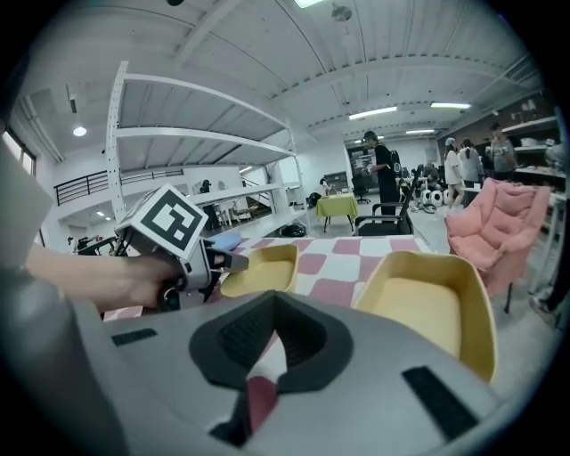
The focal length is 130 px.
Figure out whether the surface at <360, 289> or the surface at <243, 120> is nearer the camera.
surface at <360, 289>
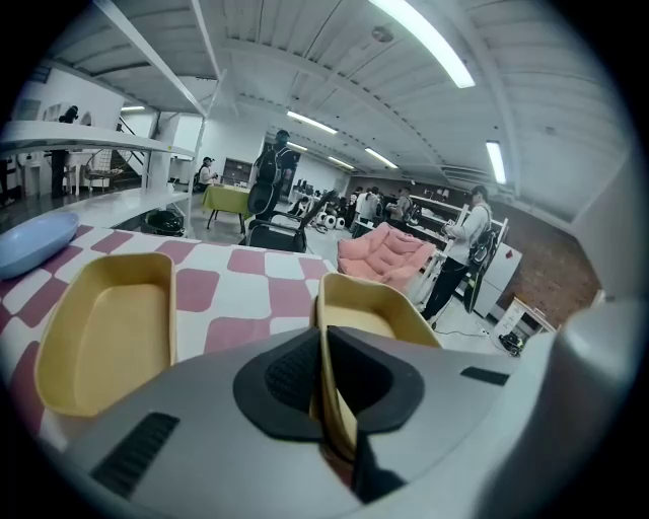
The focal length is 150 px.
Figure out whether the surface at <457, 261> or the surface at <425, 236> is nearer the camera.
surface at <457, 261>
